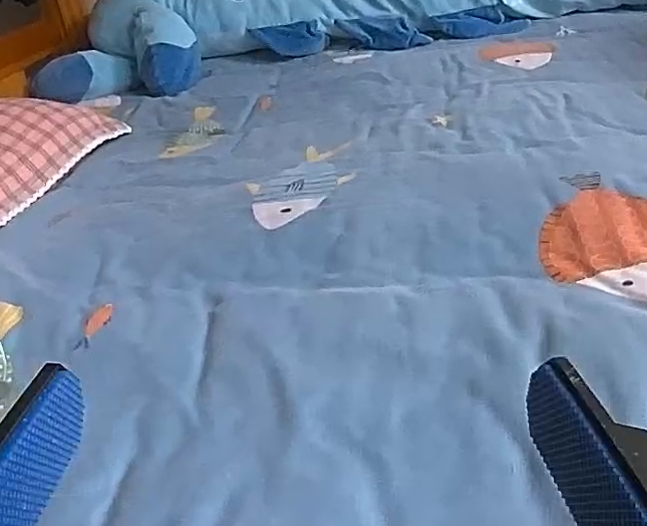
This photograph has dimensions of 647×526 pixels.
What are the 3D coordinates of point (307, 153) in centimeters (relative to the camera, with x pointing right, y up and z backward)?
(-2.0, 13.9, -77.4)

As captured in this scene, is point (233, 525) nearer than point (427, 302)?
Yes

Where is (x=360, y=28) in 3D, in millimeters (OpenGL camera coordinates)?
(76, 459, -1151)

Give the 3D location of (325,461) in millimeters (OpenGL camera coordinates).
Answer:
(2, -113, -339)

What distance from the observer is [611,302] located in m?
0.396

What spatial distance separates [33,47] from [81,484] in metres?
1.219

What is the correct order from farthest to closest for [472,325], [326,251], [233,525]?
1. [326,251]
2. [472,325]
3. [233,525]

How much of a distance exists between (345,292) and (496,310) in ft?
0.392

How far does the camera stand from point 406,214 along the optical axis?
1.889 ft

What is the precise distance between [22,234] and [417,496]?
0.582 meters

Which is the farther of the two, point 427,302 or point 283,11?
point 283,11

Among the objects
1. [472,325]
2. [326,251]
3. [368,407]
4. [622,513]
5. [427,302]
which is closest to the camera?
[622,513]

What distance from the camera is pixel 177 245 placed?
0.607m

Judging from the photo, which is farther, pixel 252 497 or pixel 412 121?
pixel 412 121

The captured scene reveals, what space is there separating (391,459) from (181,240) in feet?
1.190

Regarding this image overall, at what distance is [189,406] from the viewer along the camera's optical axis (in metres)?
0.402

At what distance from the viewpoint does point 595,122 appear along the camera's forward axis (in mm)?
674

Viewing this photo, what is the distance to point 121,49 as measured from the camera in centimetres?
120.1

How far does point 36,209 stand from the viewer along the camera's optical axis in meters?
0.757

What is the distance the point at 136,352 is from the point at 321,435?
0.181 m

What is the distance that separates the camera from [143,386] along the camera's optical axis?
426mm

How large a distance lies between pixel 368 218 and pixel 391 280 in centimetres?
11.2

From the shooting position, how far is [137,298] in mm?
530
